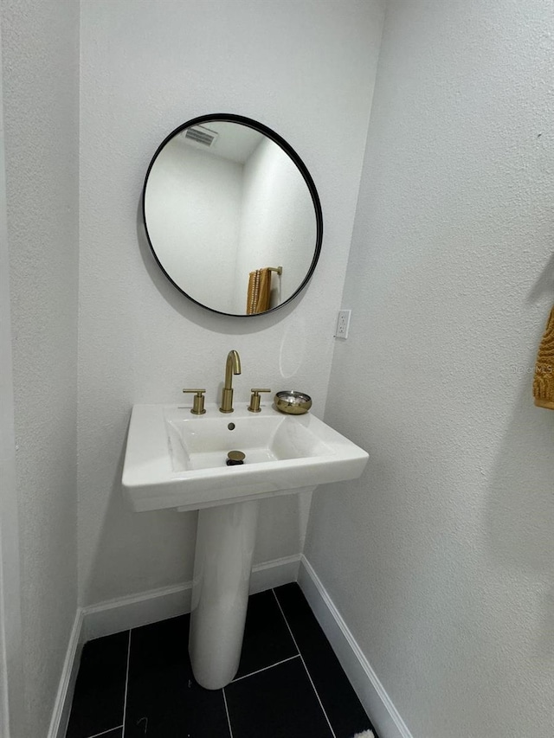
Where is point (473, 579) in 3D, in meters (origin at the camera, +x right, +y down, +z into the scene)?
(0.44, 0.47, 0.69)

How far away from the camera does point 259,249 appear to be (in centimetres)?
103

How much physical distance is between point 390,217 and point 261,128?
479mm

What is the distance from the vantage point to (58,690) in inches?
31.9

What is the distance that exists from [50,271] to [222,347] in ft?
1.69

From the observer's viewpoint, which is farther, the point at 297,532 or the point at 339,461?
the point at 297,532

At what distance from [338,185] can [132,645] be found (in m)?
1.75

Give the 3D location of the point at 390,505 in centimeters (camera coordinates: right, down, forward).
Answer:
(34, 41, 93)

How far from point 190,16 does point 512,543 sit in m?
1.49

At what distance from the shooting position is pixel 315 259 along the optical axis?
108 cm

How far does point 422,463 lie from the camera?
2.72 ft

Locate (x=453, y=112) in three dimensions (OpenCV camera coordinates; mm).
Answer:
(436, -637, 771)

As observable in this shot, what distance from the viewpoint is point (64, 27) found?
663 millimetres

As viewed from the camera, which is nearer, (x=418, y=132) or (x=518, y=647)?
(x=518, y=647)

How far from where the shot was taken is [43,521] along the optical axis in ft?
2.21

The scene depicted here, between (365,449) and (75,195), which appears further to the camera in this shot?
(365,449)

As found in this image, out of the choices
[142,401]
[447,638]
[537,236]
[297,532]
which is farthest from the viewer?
[297,532]

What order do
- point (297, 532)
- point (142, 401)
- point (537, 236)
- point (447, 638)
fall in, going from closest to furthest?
point (537, 236)
point (447, 638)
point (142, 401)
point (297, 532)

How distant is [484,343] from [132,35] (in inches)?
45.4

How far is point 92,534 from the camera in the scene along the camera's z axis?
1.02 m

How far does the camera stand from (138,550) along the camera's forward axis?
109 centimetres

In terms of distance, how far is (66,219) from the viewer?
2.39ft

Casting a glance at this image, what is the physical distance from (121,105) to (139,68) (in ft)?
0.35
